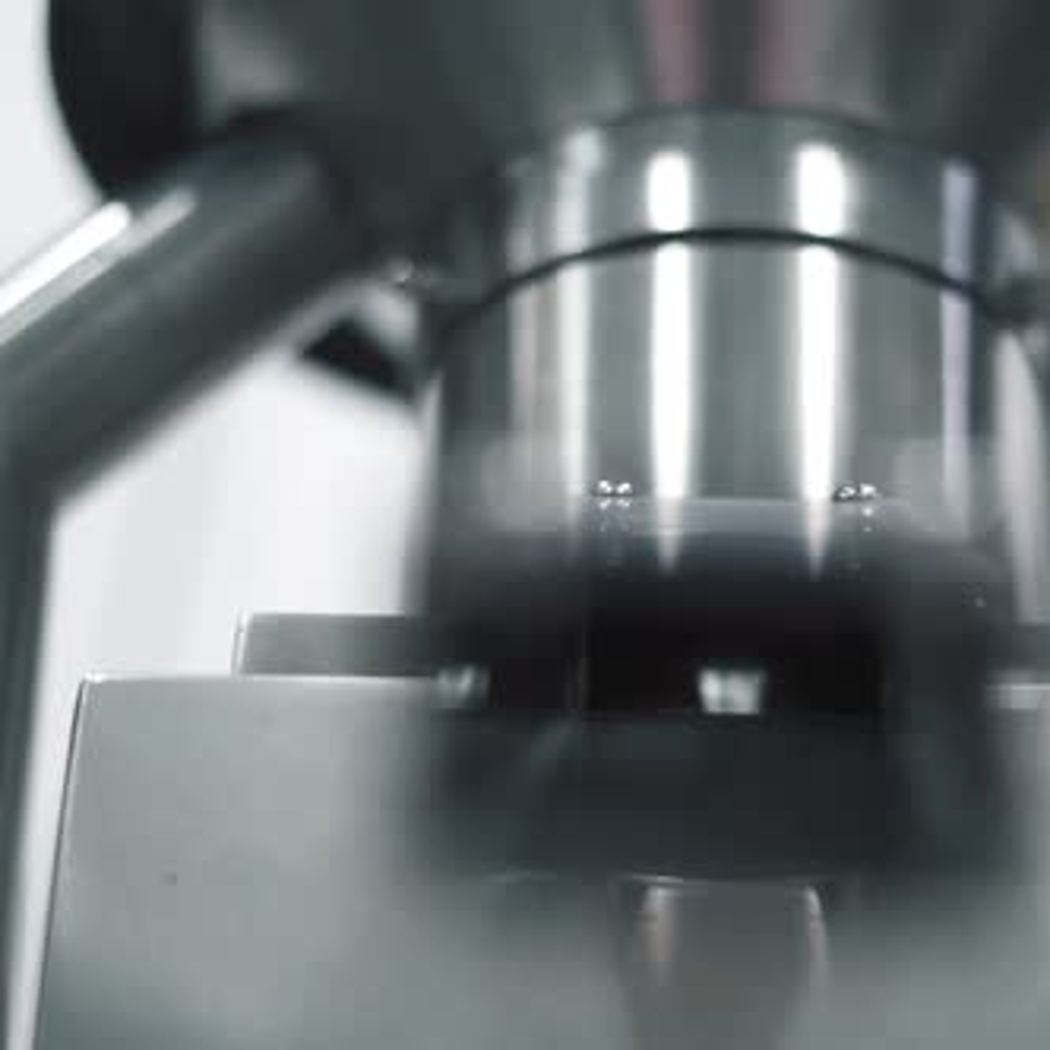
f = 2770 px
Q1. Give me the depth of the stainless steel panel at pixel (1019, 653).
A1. Seen from the camera, the stainless steel panel at pixel (1019, 653) lies at a depth of 0.513 m.

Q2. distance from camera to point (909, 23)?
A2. In camera coordinates, point (909, 23) has a depth of 0.589 m.

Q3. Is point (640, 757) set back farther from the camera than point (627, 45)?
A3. no

